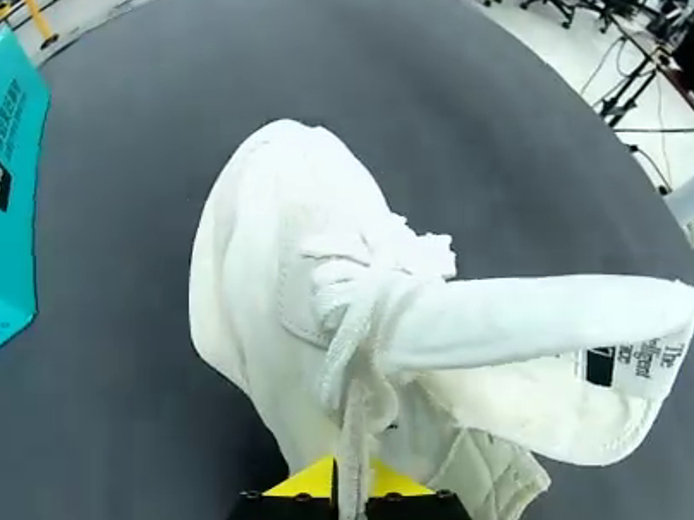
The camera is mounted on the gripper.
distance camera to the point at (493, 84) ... 0.374 metres
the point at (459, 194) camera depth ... 0.297 metres
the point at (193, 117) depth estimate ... 0.330 metres
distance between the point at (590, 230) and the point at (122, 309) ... 0.417 metres
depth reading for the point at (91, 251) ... 0.264 metres
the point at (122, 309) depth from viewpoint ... 0.244 metres
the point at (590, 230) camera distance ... 0.294 metres
